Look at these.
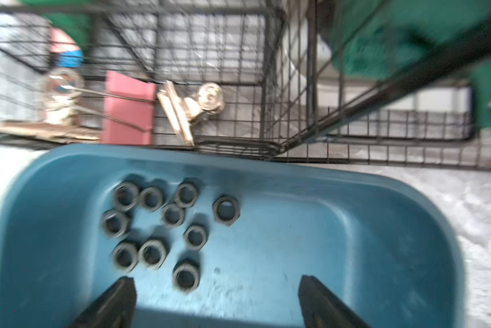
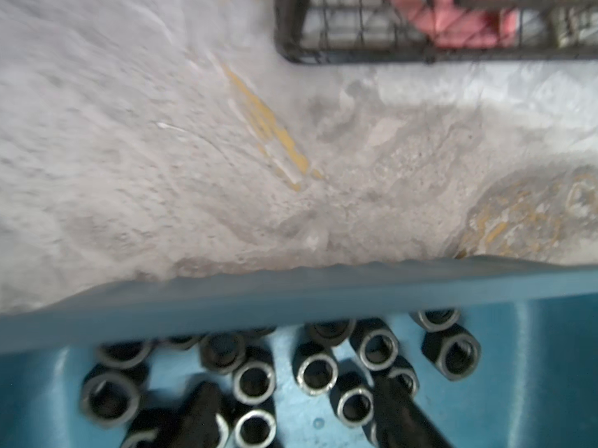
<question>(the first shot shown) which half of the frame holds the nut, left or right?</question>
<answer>left</answer>
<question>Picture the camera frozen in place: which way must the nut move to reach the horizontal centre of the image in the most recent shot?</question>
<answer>left</answer>
